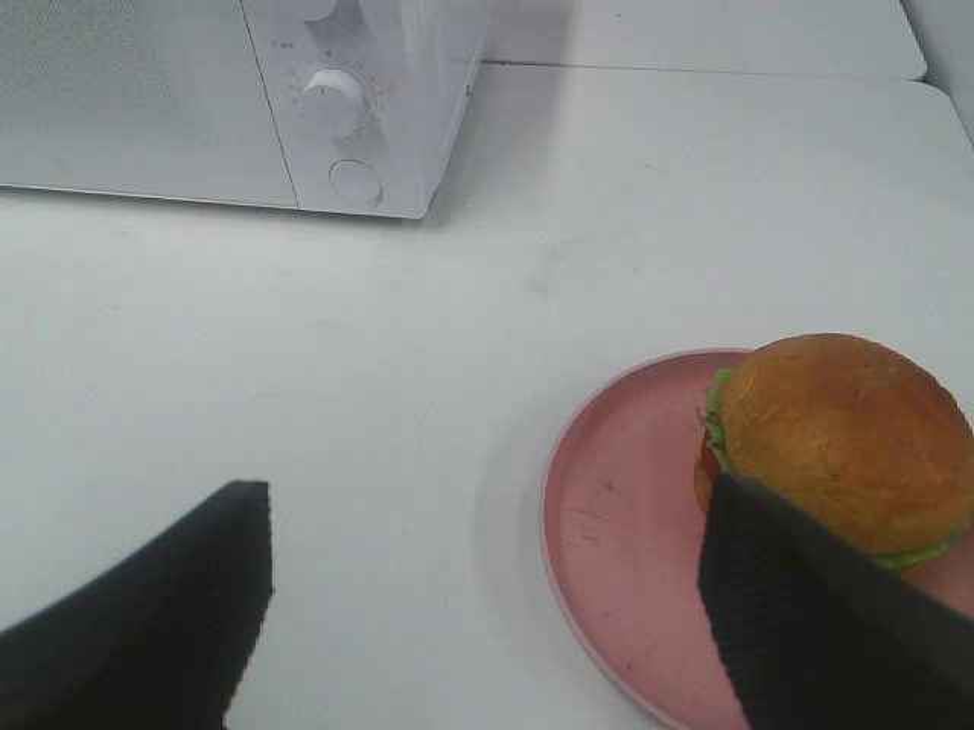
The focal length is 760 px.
Query: Measure how far the pink plate seen at (x=615, y=534) is from the gripper's fingertips. Use m. Roughly is fine. Number only.
Result: 0.28
Query: How far forward is the burger seen at (x=845, y=432), measured from the fingertips along where the gripper points? Use m. Roughly is fine. Number only.
Result: 0.16
Query: right shift needed to reach the burger seen at (x=845, y=432)? (yes/no)
Result: yes
